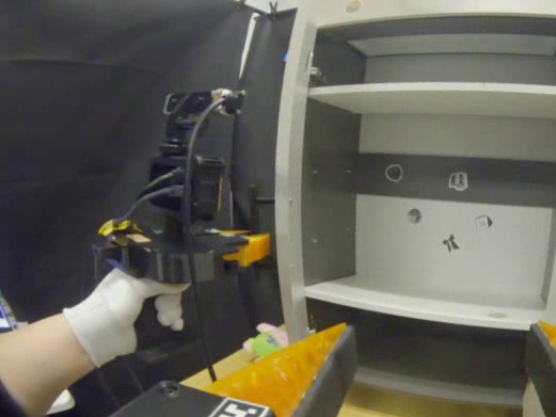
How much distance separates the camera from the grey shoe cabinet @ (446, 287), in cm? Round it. Its depth is about 79cm.
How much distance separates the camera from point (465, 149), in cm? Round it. Its depth is about 77cm.
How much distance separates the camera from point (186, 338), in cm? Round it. Its depth is about 126cm.
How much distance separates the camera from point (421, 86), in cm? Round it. Its depth is about 51cm.
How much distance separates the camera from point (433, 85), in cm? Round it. Its depth is about 50cm.
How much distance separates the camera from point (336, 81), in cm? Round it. Its depth is about 76cm.
